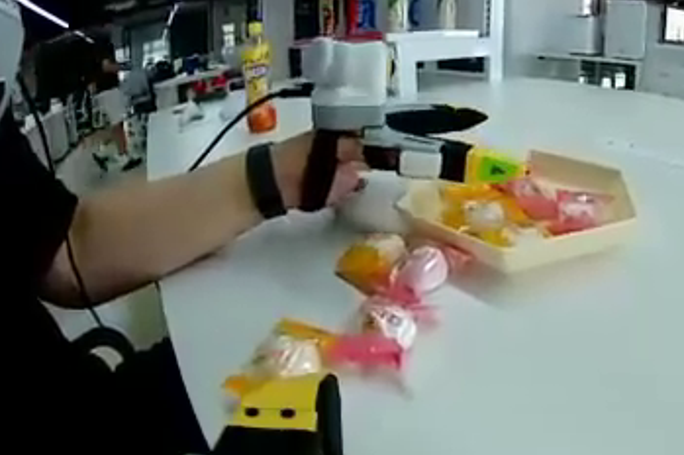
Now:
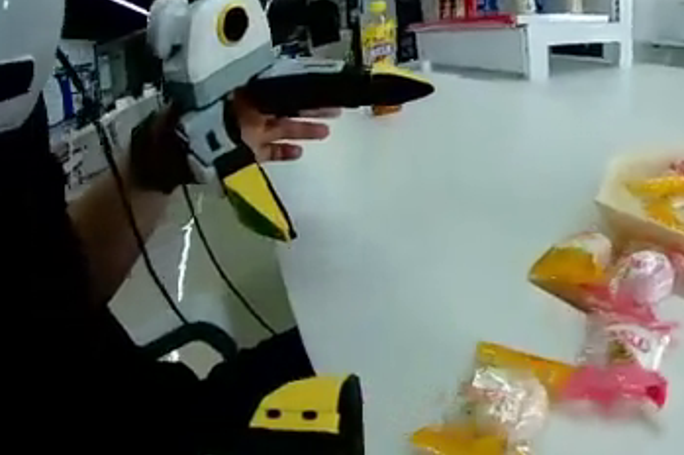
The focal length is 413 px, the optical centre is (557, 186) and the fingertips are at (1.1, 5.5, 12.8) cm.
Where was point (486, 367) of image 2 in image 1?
[279, 334]
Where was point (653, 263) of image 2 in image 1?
[427, 257]
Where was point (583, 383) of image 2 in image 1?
[344, 348]
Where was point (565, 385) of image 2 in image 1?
[332, 349]
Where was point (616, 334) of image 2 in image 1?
[372, 311]
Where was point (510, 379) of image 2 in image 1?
[293, 343]
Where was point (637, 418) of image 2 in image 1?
[388, 378]
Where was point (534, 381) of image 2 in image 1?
[310, 345]
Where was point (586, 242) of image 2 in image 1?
[380, 240]
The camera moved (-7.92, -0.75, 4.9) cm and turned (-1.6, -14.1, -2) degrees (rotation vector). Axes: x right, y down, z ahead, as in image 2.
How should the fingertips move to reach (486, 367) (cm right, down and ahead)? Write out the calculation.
In image 1: (279, 334)
Lens distortion: too large to triangulate
Depth ≈ 17.0 cm
Right of the camera ≈ -3.1 cm
Down from the camera ≈ 8.1 cm
Offset = (right, down, depth) − fingertips = (-3.1, 8.1, 17.0) − (1.1, 5.5, 12.8) = (-4.2, 2.6, 4.2) cm
Between the fingers? no
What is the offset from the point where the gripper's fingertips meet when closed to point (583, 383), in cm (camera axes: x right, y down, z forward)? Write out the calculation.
In image 1: (344, 348)
Lens distortion: too large to triangulate
Depth ≈ 16.7 cm
Right of the camera ≈ 1.1 cm
Down from the camera ≈ 8.7 cm
Offset = (right, down, depth) − fingertips = (1.1, 8.7, 16.7) − (1.1, 5.5, 12.8) = (0.0, 3.2, 3.9) cm
Between the fingers? no
